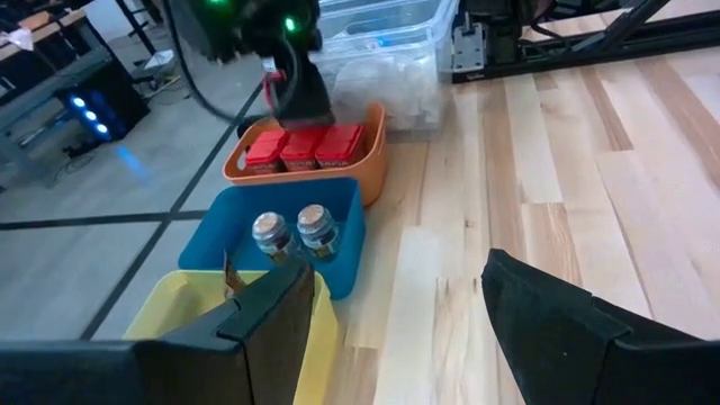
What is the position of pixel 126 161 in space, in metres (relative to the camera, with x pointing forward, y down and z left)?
(3.075, -0.375, 2.016)

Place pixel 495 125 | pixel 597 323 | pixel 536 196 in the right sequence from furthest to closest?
1. pixel 495 125
2. pixel 536 196
3. pixel 597 323

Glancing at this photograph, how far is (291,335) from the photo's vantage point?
0.269 ft

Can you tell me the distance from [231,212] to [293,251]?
0.112 meters

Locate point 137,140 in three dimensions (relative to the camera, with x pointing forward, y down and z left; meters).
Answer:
(3.328, -0.603, 2.077)

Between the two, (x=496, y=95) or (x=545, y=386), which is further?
(x=496, y=95)

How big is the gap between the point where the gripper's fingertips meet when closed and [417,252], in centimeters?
31.2

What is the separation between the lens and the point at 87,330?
5.782 ft

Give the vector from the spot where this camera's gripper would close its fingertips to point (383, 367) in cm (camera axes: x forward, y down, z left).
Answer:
(22.2, 12.9, -0.8)

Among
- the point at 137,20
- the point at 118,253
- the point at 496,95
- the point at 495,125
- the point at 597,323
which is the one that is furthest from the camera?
the point at 137,20

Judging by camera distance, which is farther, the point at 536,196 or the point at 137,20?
the point at 137,20

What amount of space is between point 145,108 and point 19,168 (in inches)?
46.22

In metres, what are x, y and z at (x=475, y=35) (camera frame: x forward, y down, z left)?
(0.718, -0.337, -0.222)

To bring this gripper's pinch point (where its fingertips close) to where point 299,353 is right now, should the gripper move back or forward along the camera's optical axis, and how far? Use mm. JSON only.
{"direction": "back", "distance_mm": 20}

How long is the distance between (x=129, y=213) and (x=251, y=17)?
8.620ft

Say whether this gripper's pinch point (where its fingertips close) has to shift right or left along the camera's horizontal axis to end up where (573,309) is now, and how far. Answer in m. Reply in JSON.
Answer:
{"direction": "right", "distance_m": 0.029}

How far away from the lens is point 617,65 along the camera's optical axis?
0.575m

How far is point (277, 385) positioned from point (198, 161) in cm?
292.2

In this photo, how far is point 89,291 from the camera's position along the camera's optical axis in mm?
1968

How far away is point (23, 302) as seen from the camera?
206.3 centimetres

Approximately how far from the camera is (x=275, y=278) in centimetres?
8.5

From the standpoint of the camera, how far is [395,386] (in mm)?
317

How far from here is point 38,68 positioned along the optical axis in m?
3.247

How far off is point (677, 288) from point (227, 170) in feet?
1.666

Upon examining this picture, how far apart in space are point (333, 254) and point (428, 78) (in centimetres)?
27.2

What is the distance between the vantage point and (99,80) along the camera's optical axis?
10.686 ft

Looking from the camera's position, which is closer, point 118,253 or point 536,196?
point 536,196
